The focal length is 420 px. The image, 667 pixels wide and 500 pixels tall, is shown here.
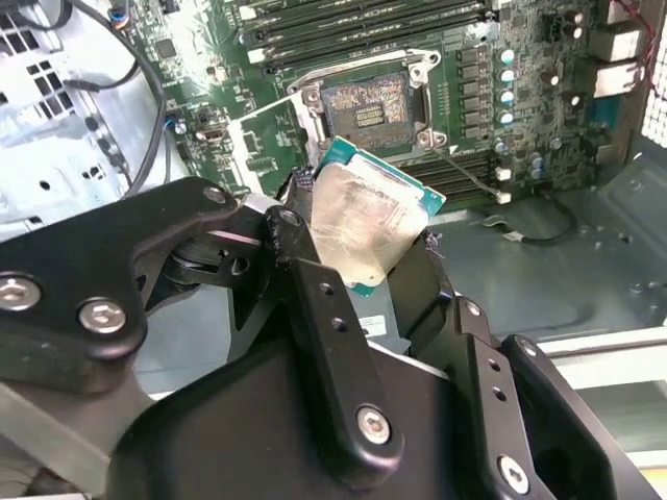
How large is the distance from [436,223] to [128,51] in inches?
10.10

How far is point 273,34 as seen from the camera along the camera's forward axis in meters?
0.256

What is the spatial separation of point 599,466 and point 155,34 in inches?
11.96

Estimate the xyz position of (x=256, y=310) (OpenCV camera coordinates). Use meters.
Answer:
(-0.018, 0.015, 0.100)

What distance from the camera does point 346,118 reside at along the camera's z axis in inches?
11.25

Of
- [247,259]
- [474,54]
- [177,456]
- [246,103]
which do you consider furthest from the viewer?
[246,103]

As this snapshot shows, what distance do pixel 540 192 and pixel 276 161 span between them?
0.667 ft

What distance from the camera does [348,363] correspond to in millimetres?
71

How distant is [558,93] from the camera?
0.908 feet

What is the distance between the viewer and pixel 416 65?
0.870 feet

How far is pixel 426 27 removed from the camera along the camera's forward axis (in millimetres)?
255

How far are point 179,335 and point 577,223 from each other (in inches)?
11.33

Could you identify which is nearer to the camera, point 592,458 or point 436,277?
point 592,458

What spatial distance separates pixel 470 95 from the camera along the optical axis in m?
0.278

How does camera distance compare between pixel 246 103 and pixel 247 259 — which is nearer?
pixel 247 259

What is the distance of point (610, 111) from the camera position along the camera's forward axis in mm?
274

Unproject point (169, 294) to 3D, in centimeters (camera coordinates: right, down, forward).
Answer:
(-3.8, 1.1, 9.7)

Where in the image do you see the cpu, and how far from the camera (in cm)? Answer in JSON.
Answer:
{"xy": [370, 224], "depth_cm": 14.6}
